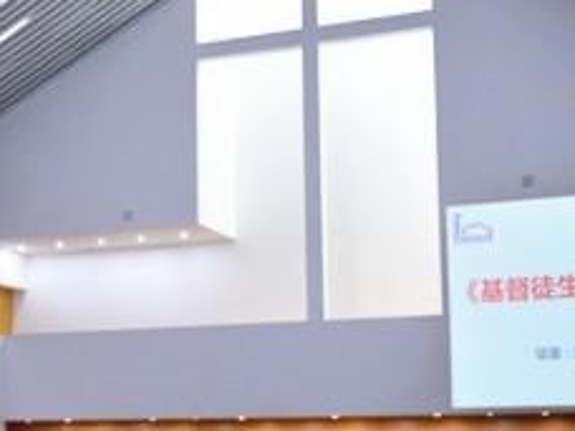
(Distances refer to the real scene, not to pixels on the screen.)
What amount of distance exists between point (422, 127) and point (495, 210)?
373 cm

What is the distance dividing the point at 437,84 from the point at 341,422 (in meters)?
6.20

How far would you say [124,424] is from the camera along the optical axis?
2004 centimetres

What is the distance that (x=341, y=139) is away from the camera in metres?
19.7

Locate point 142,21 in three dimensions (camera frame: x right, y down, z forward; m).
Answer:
(-2.75, -3.65, 19.94)

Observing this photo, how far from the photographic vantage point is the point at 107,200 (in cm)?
1913

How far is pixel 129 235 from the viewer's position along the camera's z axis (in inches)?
766

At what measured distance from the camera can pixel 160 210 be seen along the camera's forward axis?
1869 cm

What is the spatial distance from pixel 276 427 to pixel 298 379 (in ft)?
6.46

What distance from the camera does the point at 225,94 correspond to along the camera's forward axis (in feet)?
66.3

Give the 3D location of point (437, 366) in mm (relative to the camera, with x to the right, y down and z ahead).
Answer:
(2415, 2460, 17063)

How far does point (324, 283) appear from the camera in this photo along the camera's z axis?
722 inches

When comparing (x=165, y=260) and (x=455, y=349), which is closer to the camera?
(x=455, y=349)

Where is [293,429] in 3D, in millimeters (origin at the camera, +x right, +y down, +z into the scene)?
(111, 3961, 19182)

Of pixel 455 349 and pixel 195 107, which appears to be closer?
pixel 455 349

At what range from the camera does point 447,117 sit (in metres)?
17.7

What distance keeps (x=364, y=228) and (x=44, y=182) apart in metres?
6.08

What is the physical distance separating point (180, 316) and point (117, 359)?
1.62m

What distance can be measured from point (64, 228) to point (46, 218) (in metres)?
0.47

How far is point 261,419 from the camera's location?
1929 cm
